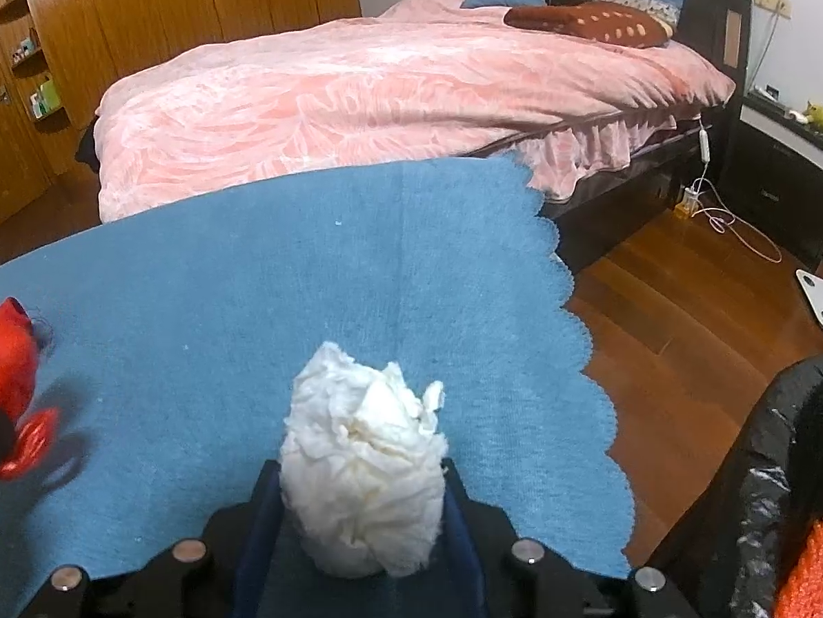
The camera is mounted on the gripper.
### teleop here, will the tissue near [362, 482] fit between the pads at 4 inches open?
Yep.

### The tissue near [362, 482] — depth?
98 millimetres.

